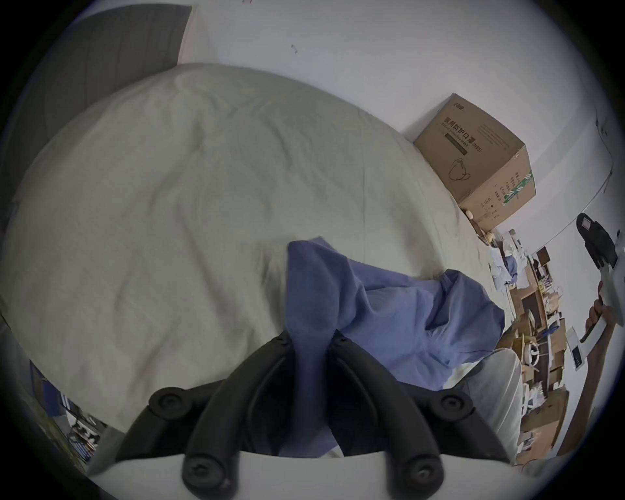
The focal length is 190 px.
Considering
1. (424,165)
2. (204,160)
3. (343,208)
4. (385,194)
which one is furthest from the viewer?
(424,165)

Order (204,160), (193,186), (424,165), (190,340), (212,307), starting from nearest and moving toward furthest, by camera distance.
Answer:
(190,340)
(212,307)
(193,186)
(204,160)
(424,165)

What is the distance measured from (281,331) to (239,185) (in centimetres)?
16.3

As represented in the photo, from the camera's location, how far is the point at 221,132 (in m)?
0.231

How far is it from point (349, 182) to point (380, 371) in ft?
0.955

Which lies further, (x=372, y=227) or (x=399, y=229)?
(x=399, y=229)

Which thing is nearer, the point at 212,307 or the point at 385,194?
the point at 212,307

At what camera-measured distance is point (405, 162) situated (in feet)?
1.793

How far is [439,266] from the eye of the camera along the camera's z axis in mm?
308

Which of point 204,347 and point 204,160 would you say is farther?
point 204,160

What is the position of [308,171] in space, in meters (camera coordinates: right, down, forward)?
(-0.006, -0.120, 0.264)

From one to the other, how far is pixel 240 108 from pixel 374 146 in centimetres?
39.0

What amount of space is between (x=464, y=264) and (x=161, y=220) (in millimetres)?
609

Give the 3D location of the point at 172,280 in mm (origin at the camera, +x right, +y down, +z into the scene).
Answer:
(-114, 24, 121)

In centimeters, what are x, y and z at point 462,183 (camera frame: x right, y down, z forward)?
(74.5, -33.7, 68.1)

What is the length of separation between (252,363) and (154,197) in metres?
0.190

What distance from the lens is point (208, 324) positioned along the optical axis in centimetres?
12.0

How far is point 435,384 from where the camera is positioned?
0.159 meters

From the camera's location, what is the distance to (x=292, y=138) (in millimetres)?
298

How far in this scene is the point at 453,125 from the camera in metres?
0.703

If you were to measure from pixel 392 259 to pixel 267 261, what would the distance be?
174mm

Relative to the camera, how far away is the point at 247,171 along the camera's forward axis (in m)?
0.212

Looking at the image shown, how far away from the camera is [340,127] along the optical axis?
447 mm
